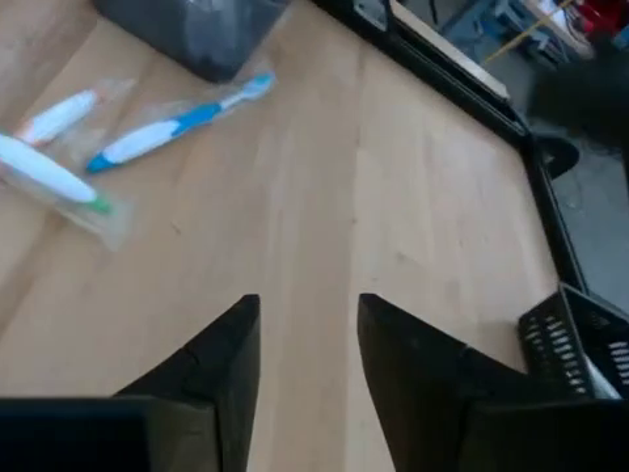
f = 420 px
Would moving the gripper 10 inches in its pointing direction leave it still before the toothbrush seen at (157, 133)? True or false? False
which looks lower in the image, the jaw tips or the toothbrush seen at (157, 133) In the image, the jaw tips appear lower than the toothbrush seen at (157, 133).
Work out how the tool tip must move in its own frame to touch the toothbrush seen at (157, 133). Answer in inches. It's 3.2 inches left, 1.0 inches up and 7.1 inches forward.
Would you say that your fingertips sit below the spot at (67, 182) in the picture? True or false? True.
